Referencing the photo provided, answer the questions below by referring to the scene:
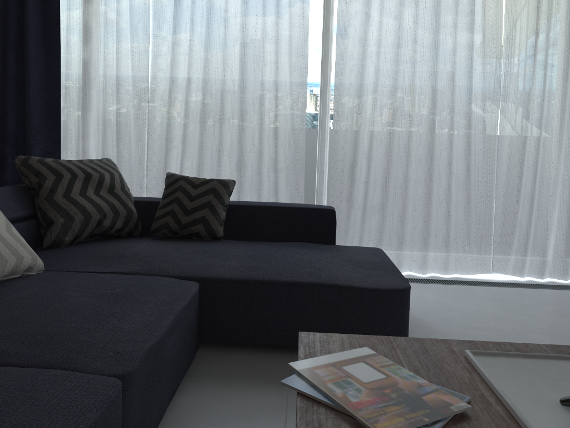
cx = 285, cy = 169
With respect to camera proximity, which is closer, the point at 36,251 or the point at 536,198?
the point at 36,251

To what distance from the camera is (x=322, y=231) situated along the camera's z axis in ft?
9.12

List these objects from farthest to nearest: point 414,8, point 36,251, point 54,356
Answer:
1. point 414,8
2. point 36,251
3. point 54,356

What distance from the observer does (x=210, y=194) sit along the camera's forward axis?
8.84 ft

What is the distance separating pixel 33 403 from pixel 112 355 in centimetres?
26

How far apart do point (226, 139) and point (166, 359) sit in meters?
2.18

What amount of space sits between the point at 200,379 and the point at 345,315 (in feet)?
1.97

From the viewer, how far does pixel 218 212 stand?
8.68ft

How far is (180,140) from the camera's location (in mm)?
3476

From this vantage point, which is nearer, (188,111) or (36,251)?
(36,251)

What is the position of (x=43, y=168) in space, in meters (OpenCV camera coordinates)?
(-1.18, -0.01, 2.41)

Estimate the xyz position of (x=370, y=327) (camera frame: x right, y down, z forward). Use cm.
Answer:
(34, 62, 194)

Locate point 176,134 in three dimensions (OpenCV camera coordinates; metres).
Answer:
(-0.77, -0.25, 3.46)

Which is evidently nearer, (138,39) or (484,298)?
(484,298)

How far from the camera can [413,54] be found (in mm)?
3305

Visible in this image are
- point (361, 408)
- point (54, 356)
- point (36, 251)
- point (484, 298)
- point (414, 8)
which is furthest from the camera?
point (414, 8)

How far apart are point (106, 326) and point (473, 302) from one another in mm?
2134

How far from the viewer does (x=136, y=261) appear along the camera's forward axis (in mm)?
2091

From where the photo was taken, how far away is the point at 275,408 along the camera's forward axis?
1.56 meters

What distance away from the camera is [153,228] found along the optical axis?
262 cm

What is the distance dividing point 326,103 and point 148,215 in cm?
145

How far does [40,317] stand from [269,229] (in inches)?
60.2

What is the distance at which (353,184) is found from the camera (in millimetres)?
3322
